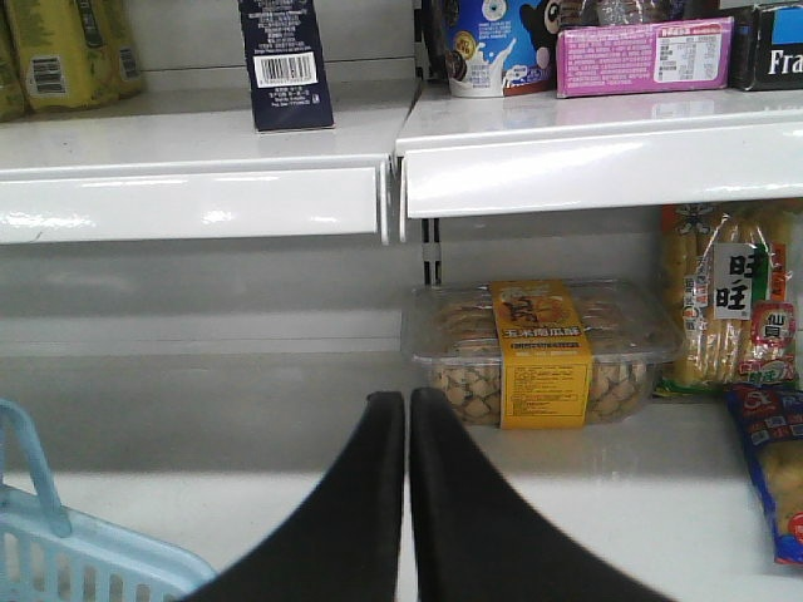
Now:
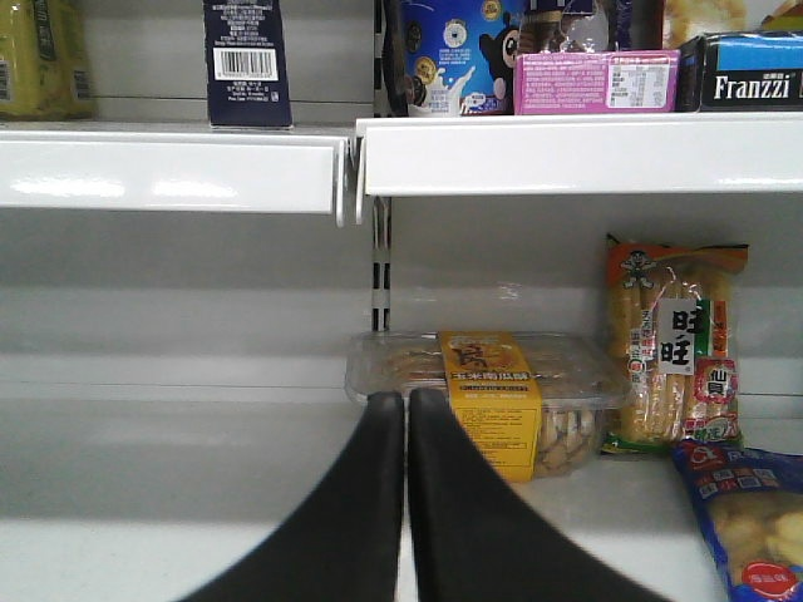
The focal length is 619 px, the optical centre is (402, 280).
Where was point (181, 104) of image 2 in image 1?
[225, 73]
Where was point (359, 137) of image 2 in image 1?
[399, 156]
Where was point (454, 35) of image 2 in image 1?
[493, 8]
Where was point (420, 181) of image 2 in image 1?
[461, 202]
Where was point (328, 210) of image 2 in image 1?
[373, 229]
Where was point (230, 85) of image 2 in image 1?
[272, 92]
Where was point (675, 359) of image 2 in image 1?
[731, 304]
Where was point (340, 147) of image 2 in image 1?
[381, 167]
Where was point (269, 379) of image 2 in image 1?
[329, 331]
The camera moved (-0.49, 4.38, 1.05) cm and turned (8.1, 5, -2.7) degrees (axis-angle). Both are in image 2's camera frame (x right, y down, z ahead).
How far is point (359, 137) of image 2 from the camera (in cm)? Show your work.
In image 1: (399, 156)
Lens distortion: small
With the camera's turn undone = (399, 156) rotated by (-8.1, -5, 2.7) degrees = (349, 244)
Shift in y = 244 - 137 = 107 px
Pixels from centre = 244 - 280 = -36 px
Depth = (focal length · move down - pixels from centre · move ahead) / shift = (619 · 4.38 - (-36) · 1.05) / 107 = (2711.22 - (-37.8)) / 107 = 2749.02 / 107 = 25.7 cm
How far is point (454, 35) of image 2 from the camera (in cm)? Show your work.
In image 1: (493, 8)
Lens distortion: small
With the camera's turn undone = (493, 8) rotated by (-8.1, -5, 2.7) degrees = (445, 112)
Shift in y = 112 - 35 = 77 px
Pixels from centre = 112 - 280 = -168 px
Depth = (focal length · move down - pixels from centre · move ahead) / shift = (619 · 4.38 - (-168) · 1.05) / 77 = (2711.22 - (-176.4)) / 77 = 2887.62 / 77 = 37.5 cm
